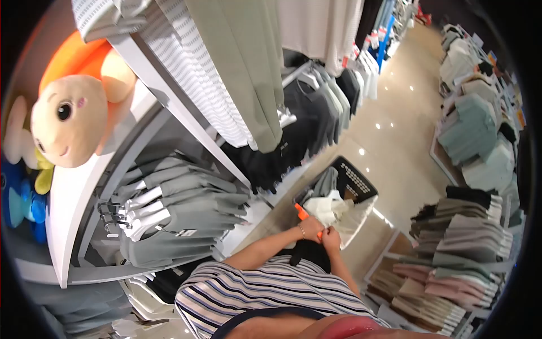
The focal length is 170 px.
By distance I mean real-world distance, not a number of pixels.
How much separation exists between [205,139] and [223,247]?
4.123 ft

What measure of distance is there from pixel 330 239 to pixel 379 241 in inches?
43.08

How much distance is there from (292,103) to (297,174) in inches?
28.73

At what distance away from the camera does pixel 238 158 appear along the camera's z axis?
783 mm

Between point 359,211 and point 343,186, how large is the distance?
23.3cm

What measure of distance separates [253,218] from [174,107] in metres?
1.26

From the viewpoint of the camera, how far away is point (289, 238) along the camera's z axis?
54.5 cm

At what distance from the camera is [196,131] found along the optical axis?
0.32 metres

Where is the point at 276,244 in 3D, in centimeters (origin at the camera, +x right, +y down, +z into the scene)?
(2.8, 22.1, 48.6)

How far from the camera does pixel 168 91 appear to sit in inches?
8.48

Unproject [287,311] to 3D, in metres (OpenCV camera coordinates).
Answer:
(0.028, 0.189, 0.175)

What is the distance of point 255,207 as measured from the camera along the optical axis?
1428mm

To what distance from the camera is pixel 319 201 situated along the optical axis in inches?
39.91

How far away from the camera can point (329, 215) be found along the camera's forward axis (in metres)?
1.00

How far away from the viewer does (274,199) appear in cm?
143.9

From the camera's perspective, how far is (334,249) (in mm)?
527

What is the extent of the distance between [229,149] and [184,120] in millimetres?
525

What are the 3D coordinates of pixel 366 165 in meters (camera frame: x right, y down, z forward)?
(3.211, -0.145, 4.951)
